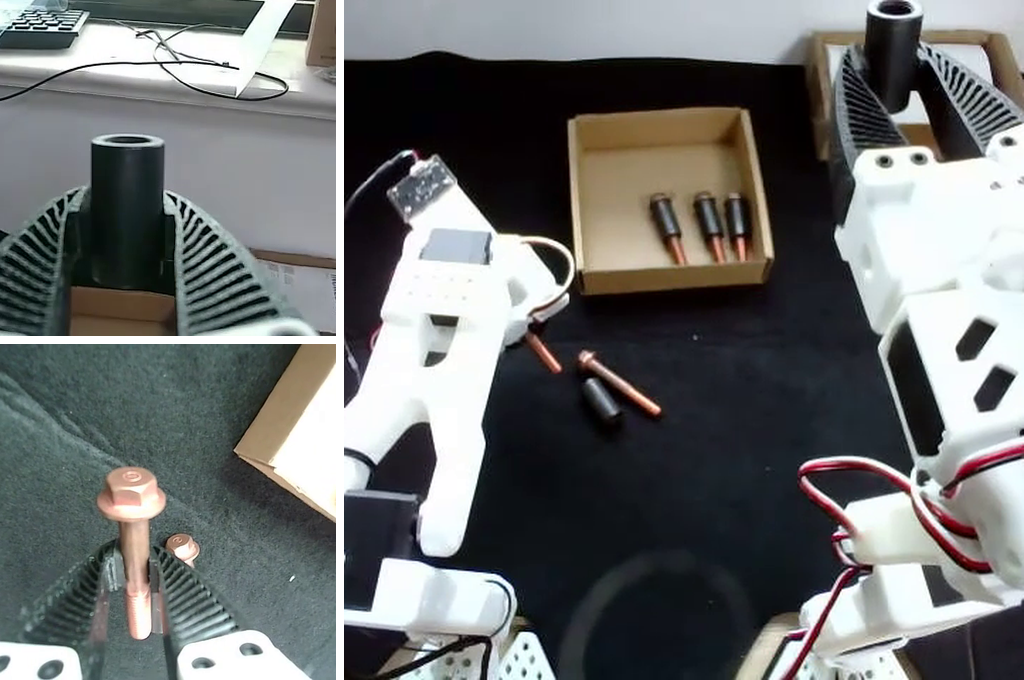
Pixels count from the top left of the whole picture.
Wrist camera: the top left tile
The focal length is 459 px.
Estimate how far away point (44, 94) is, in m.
0.532
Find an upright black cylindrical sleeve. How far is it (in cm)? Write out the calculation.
Pixel: (129, 177)
Endpoints: (91, 211), (164, 212)
Size in the image = √((164 - 91)² + (212 - 211)²) = 73 px
Real size ≈ 2.0 cm
Distance = focal length × real size / size in the image = 459 × 2.0 / 73 = 12.6 cm
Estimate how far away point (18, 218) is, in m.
0.617
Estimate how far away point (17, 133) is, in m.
0.562
